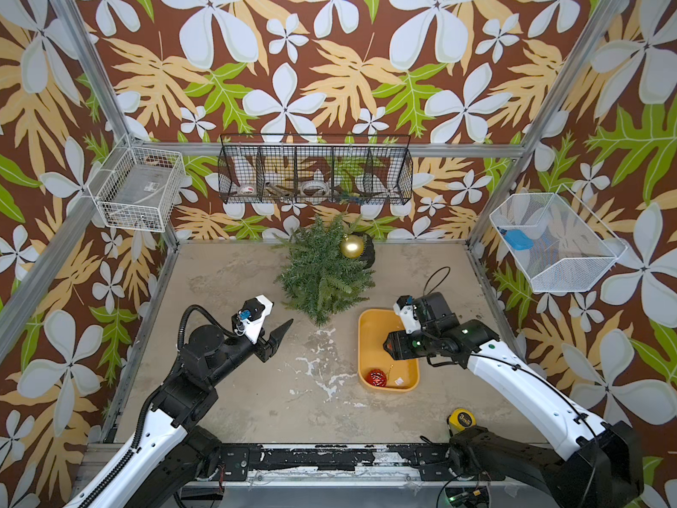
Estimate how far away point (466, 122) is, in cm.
90.6
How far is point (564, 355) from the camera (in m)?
0.820
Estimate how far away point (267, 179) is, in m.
1.015
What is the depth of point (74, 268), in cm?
73.2
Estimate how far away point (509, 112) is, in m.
0.882
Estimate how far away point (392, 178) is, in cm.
101.3
